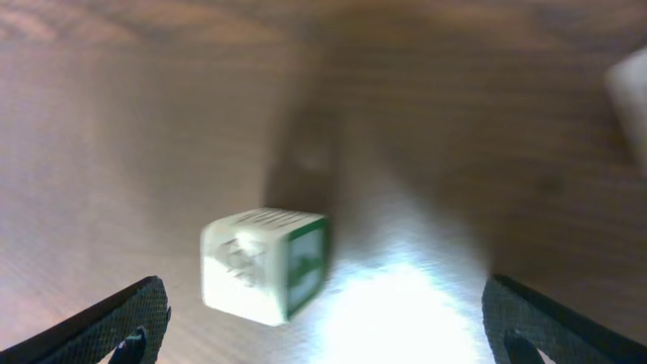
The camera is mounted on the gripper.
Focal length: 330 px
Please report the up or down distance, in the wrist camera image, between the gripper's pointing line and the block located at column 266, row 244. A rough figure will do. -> Up: 14 mm.
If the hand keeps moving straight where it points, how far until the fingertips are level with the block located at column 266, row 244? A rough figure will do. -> 9 mm.
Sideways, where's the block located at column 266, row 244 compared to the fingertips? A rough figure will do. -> Left: 16 mm.
